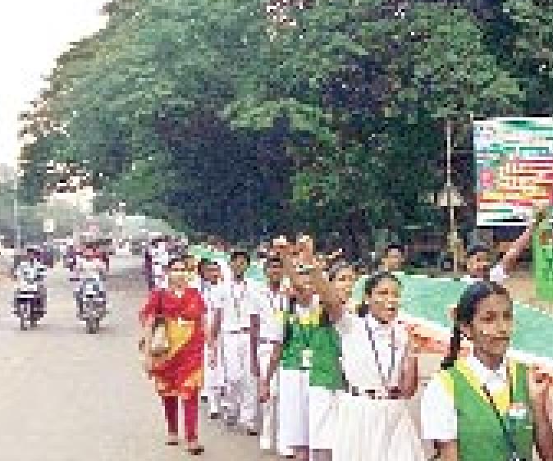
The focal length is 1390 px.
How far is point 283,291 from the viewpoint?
982 cm

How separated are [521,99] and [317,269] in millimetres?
22452

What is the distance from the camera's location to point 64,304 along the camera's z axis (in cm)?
3596

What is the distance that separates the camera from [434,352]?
763 centimetres

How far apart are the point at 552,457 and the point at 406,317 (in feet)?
11.5

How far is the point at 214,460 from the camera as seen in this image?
11024 millimetres

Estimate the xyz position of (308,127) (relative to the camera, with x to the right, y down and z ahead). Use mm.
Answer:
(717, -2266, 30663)

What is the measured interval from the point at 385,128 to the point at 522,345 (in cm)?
2637

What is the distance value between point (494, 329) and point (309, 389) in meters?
4.25

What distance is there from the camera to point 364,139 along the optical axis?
32922 mm

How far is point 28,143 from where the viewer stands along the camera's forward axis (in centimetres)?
5636

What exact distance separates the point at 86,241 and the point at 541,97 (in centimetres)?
1090

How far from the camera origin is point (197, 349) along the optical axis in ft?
37.2

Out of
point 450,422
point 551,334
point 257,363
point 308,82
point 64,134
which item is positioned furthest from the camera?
point 64,134

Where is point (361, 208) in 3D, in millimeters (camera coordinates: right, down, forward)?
(2048, -524, 33412)

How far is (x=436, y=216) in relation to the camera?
34926 mm

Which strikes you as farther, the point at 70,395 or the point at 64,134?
the point at 64,134

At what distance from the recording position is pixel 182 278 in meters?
11.6

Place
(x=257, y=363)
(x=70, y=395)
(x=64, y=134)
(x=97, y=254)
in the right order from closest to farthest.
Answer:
(x=257, y=363), (x=70, y=395), (x=97, y=254), (x=64, y=134)

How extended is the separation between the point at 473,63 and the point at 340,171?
514 cm

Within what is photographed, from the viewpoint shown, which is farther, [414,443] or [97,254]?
[97,254]

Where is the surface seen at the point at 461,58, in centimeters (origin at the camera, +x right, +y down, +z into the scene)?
(384, -357, 2882)
